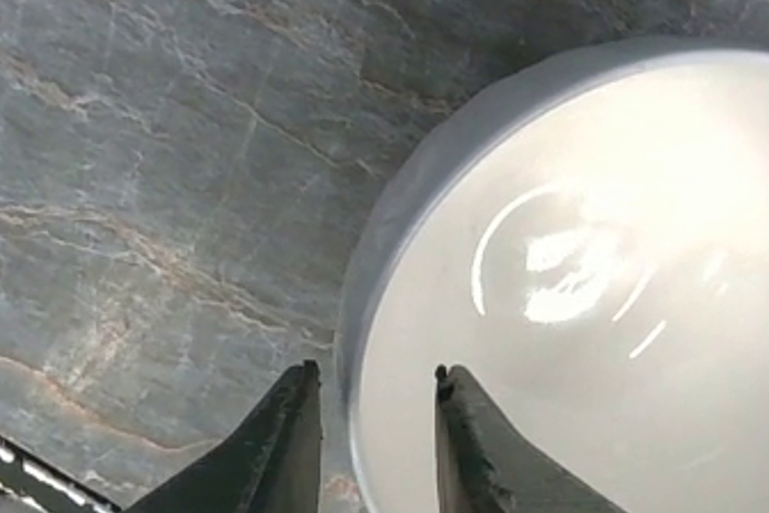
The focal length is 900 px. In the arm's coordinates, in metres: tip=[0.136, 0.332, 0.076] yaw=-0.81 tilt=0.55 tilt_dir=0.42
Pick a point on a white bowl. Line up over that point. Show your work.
White bowl: pixel (676, 246)
Spot straight below the gripper: (322, 266)
Offset right in the picture ≈ 0.079 m
Offset up in the picture ≈ 0.006 m
Picture right, in the arm's axes = (cos(yaw), sin(yaw)) = (cos(-0.81), sin(-0.81)) = (0.689, -0.724)
Picture up, in the arm's axes = (-sin(yaw), cos(yaw)) = (0.724, 0.689)
Move = offset right × picture right + offset up × picture up = 0.079 × (0.689, -0.724) + 0.006 × (0.724, 0.689) = (0.059, -0.053) m
New position = tip + move = (0.136, 0.332) + (0.059, -0.053) = (0.195, 0.279) m
Distance to move = √(0.059² + (-0.053)²) = 0.079 m
Lined up before moving (within 0.02 m)? 0.079 ≥ 0.02, so no
